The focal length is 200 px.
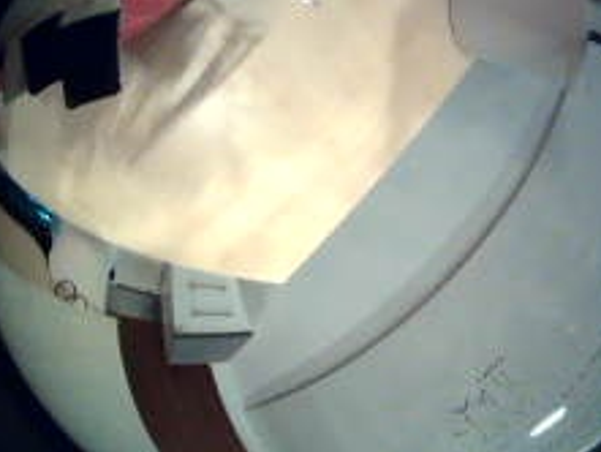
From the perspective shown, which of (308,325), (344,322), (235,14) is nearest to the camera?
(235,14)

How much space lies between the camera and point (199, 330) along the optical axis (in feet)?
2.92

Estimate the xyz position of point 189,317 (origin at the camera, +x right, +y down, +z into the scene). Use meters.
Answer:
(-0.529, 0.447, 0.906)

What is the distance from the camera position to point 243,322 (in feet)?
3.46

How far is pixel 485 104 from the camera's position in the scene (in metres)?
0.48

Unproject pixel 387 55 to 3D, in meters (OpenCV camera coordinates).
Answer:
(0.101, -0.201, 0.174)

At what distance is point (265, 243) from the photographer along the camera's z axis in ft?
1.03

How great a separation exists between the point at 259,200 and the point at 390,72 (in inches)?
9.28

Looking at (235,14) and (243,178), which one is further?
(243,178)

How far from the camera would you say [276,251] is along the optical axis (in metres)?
0.34

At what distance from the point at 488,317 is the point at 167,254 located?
813mm

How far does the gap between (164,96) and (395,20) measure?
0.27 m

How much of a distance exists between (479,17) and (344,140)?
0.885 feet

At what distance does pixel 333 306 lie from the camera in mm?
833

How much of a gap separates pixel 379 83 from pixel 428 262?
0.62 m

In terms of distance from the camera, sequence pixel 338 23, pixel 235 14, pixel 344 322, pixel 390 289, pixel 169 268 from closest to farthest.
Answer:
pixel 235 14 → pixel 338 23 → pixel 390 289 → pixel 344 322 → pixel 169 268

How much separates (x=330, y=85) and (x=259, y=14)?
10.3 cm

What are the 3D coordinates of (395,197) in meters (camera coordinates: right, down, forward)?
(0.360, -0.098, 0.716)

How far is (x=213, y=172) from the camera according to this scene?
0.682ft

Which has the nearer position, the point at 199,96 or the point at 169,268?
the point at 199,96

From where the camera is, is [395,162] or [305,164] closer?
[305,164]

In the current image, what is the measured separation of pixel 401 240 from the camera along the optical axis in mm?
689

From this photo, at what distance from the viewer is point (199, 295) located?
1.02m
